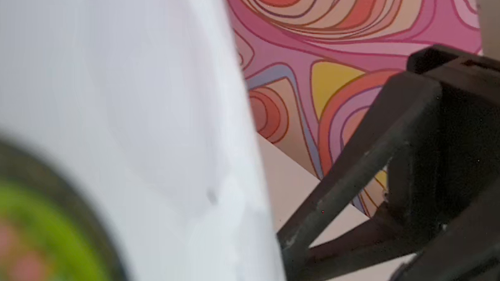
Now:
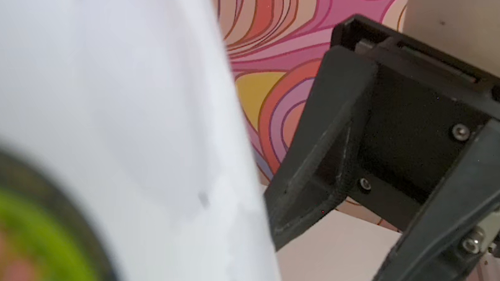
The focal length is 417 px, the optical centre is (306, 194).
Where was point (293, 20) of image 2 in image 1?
[389, 24]
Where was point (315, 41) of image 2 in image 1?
[401, 51]
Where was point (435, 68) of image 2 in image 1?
moved
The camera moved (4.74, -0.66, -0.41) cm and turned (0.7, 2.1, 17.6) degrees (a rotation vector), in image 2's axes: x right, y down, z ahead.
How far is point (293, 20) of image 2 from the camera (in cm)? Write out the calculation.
Same point in image 1: (389, 24)
Lens distortion: small, but non-square pixels can throw off triangulation
Estimated depth ≈ 67.9 cm
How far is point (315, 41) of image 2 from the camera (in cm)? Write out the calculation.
Same point in image 1: (401, 51)
Lens distortion: small, but non-square pixels can throw off triangulation
Estimated depth ≈ 68.4 cm
